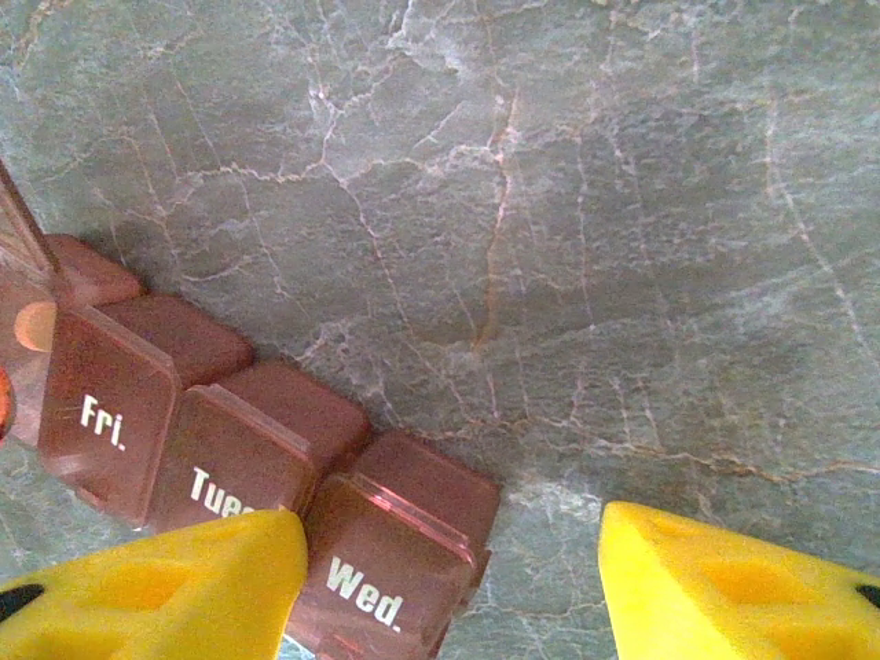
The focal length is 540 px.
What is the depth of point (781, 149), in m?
0.075
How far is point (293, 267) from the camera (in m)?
0.104
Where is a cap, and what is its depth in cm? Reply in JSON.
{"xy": [255, 439], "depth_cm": 8.8}
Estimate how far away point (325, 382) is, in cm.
10.8
